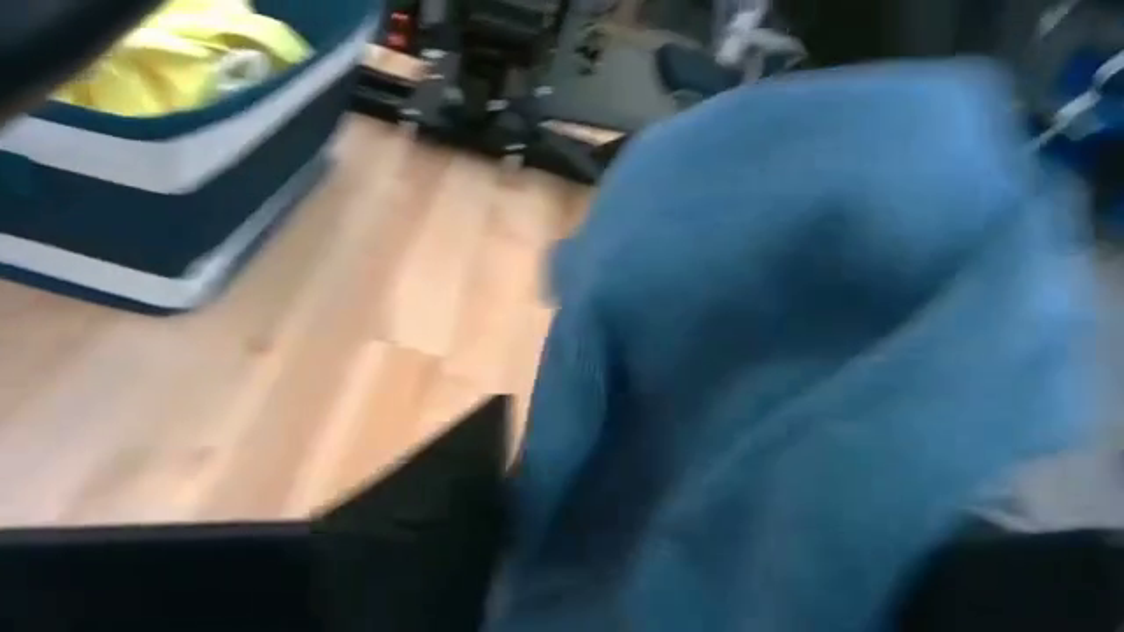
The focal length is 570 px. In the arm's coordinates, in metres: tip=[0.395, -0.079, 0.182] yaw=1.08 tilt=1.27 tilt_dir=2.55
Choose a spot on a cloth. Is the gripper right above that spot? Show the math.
Cloth: pixel (808, 351)
Spot straight below the gripper: (618, 421)
Offset right in the image ≈ 0.013 m
Offset up in the image ≈ -0.016 m, after correcting for the viewing angle (in raw pixels, the point is above the landing spot)
Image right, in the arm's axes = (cos(yaw), sin(yaw)) = (cos(1.08), sin(1.08)) = (0.471, 0.882)
Image up, in the arm's axes = (-sin(yaw), cos(yaw)) = (-0.882, 0.471)
Move = offset right × image right + offset up × image up = 0.013 × (0.471, 0.882) + (-0.016) × (-0.882, 0.471) = (0.020, 0.004) m
Target = tip + move = (0.395, -0.079) + (0.020, 0.004) = (0.415, -0.075) m
Distance to move = √(0.020² + 0.004²) = 0.02040 m
Lined up (within 0.02 m)? 0.02040 ≥ 0.02, so no
